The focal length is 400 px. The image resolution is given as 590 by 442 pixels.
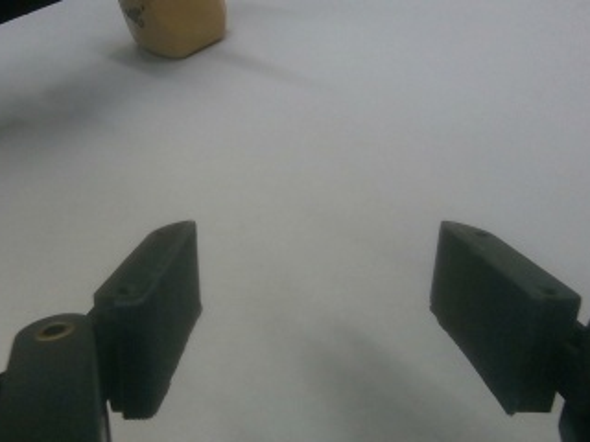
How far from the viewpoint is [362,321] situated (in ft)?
0.468

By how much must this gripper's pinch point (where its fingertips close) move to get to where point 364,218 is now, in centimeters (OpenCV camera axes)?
(2.5, -0.8, 6.2)

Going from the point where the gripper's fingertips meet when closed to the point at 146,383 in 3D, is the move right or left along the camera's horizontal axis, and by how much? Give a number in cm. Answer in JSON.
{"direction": "left", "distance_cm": 3.1}

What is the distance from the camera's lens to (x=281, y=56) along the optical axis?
287mm

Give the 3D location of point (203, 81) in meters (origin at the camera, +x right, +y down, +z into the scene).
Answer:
(-0.063, -0.096, 0.275)

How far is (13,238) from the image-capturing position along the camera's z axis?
7.49 inches

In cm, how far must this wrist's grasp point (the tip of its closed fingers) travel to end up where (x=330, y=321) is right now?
4.4

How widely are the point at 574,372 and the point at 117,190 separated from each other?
20.1 cm

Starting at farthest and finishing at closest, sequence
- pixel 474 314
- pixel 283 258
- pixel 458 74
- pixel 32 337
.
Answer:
pixel 458 74 → pixel 283 258 → pixel 474 314 → pixel 32 337

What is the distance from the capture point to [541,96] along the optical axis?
0.221m

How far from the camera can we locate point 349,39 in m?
0.293

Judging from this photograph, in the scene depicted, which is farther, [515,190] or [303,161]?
[303,161]

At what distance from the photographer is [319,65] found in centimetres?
27.2

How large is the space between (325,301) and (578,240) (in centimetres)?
10.0

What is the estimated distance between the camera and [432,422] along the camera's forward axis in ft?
0.388

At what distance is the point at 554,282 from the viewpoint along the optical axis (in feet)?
0.231

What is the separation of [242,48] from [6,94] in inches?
7.23

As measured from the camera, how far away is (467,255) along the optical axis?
85mm

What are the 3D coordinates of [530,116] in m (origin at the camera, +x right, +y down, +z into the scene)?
(0.121, -0.054, 0.210)

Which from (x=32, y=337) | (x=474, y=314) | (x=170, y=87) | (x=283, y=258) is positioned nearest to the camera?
(x=32, y=337)

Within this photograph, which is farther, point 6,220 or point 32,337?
point 6,220

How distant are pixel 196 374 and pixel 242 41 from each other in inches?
10.30

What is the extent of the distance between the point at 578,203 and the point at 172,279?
0.168 meters

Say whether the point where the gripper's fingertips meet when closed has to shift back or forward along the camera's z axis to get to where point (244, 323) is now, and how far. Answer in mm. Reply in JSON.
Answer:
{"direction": "forward", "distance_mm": 34}

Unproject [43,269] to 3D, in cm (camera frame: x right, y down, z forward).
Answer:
(-11.2, 2.2, 17.4)

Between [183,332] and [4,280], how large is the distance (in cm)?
13.6

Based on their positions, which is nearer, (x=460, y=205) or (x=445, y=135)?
(x=460, y=205)
